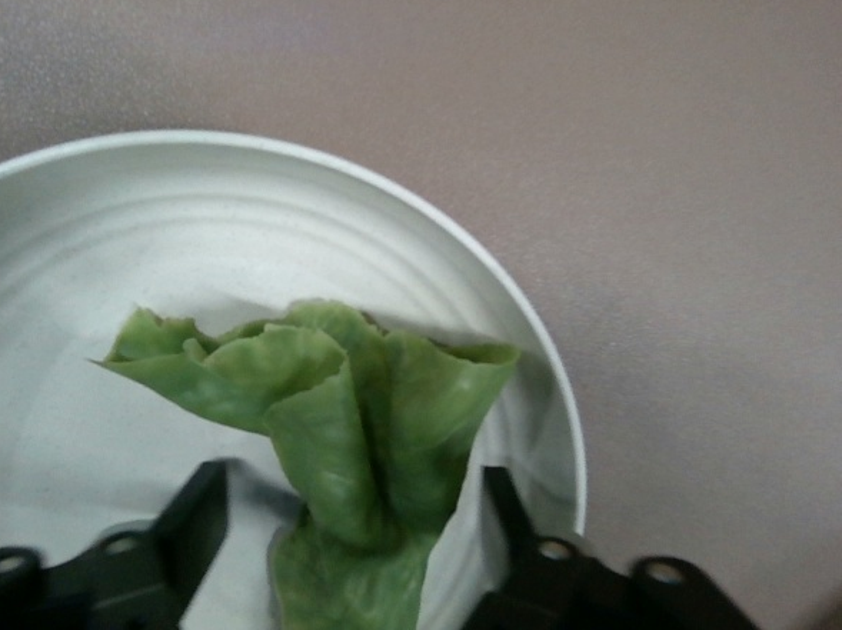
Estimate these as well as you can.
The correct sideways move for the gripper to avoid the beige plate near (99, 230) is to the right.
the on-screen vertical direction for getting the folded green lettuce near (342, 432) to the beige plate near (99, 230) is up
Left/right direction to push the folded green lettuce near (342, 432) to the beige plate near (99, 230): left.
